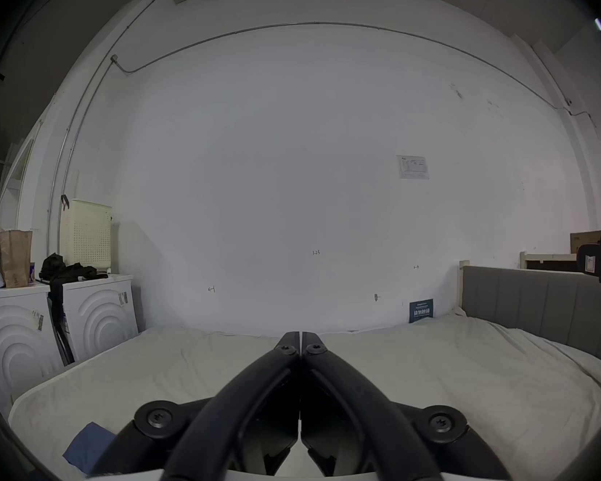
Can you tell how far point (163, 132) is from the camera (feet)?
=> 4.2 ft
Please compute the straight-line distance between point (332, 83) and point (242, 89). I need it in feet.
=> 2.2 ft
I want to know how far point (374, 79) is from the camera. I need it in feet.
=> 4.0 ft
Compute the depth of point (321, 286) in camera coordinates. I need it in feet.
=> 3.8 ft
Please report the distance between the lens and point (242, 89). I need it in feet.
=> 4.1 ft
